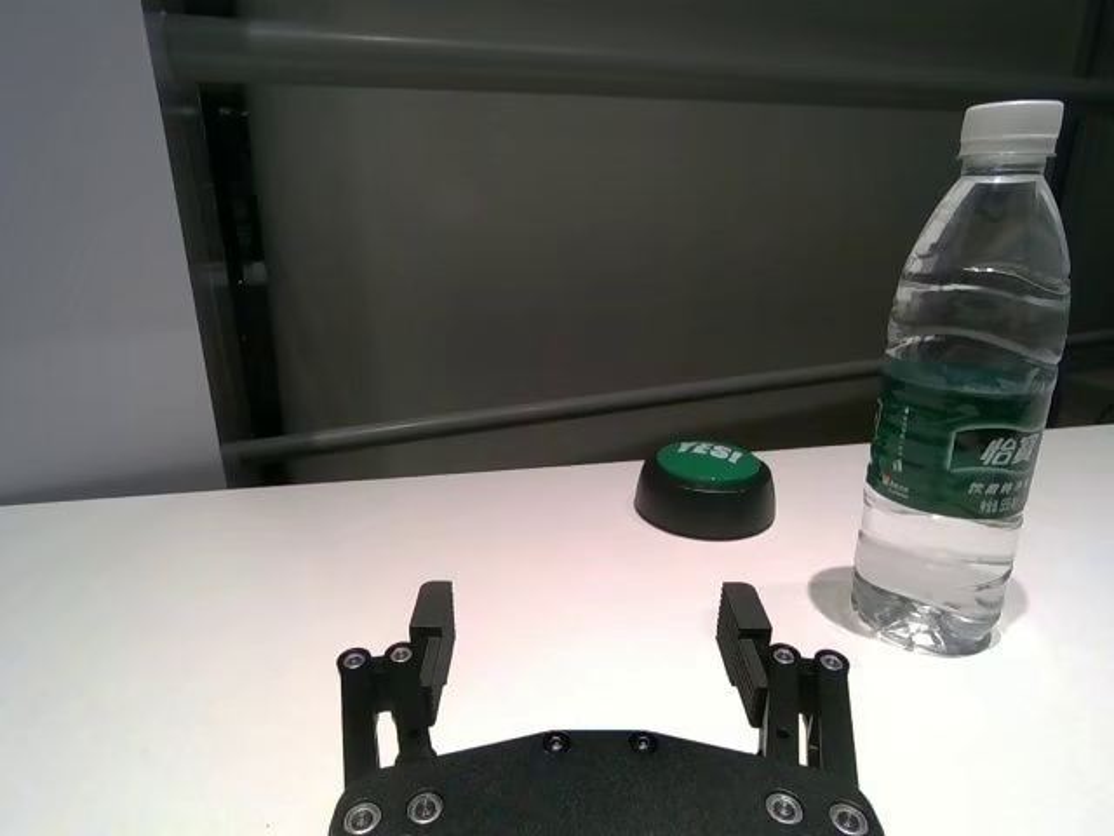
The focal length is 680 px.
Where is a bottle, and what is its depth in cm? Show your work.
Pixel: (980, 303)
Edge pixels: (907, 646), (1027, 102)
Apparent size = sqrt((1027 - 907)**2 + (646 - 102)**2) = 557 px
Real size ~ 22.3 cm
Depth = focal length * real size / apparent size = 680 * 22.3 / 557 = 27.2 cm
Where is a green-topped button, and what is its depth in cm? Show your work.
Pixel: (702, 488)
Edge pixels: (637, 490), (771, 490)
Apparent size = 771 - 637 = 134 px
Real size ~ 7.8 cm
Depth = focal length * real size / apparent size = 680 * 7.8 / 134 = 39.6 cm
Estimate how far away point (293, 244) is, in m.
0.770
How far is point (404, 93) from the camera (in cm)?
75.5
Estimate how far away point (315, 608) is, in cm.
33.0
